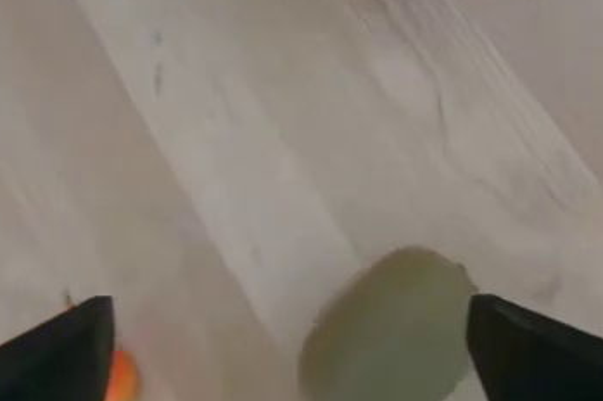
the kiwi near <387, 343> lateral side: right
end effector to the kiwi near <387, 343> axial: 0.056 metres
